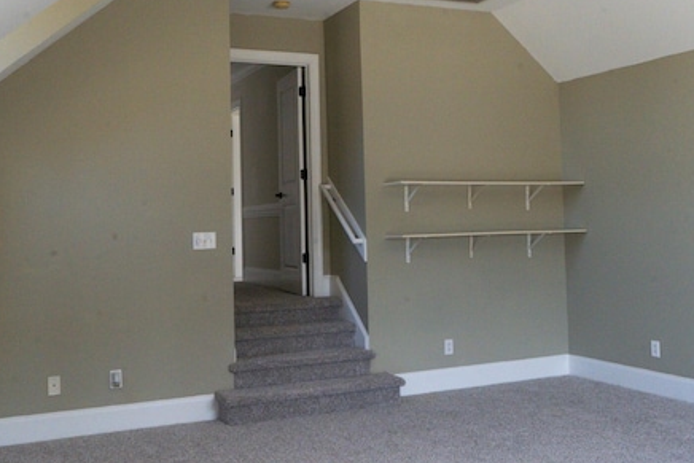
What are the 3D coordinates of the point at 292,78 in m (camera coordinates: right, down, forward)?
(-0.50, -1.38, 6.93)

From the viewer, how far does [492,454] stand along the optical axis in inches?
173

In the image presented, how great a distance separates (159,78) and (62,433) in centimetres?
234

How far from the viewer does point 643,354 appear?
5.84 metres

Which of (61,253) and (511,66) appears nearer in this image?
(61,253)

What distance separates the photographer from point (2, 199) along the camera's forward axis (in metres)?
4.73

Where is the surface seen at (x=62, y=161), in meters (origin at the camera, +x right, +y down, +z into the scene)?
(-1.80, -0.44, 4.88)

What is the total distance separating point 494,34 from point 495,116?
682 mm

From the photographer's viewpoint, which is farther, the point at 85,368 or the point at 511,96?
the point at 511,96

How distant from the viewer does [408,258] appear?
19.5ft

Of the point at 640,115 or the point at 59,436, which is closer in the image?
the point at 59,436

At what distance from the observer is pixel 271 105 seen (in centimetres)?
778

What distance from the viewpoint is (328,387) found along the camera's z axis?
5359mm

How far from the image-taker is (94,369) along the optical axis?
16.2 feet

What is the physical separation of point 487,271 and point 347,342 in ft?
4.18

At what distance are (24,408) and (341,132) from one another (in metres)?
3.01

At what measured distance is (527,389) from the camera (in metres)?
6.00

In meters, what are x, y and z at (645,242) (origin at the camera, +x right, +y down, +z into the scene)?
(2.22, 0.08, 5.81)

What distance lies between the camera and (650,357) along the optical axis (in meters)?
5.80

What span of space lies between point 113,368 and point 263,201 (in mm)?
3272

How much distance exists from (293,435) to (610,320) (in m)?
2.77
